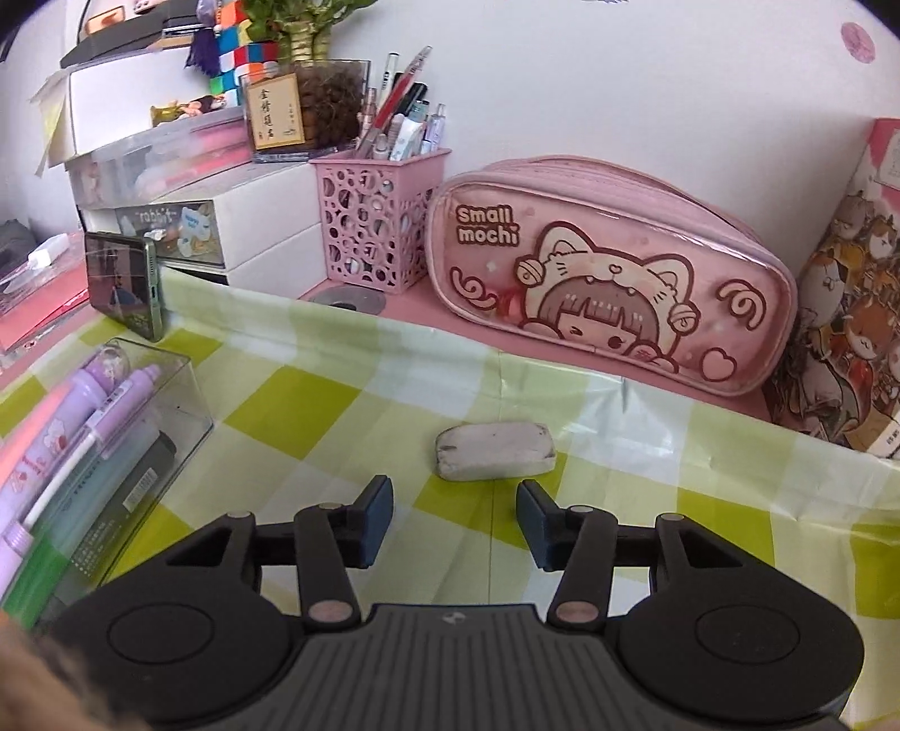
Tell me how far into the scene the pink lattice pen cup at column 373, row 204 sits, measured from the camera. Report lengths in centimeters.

25.9 centimeters

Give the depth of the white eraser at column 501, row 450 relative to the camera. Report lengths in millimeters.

175 millimeters

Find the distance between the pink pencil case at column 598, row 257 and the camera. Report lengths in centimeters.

19.9 centimeters

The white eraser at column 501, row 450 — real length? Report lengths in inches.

2.0 inches

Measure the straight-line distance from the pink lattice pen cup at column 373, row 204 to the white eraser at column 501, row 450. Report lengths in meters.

0.187 meters

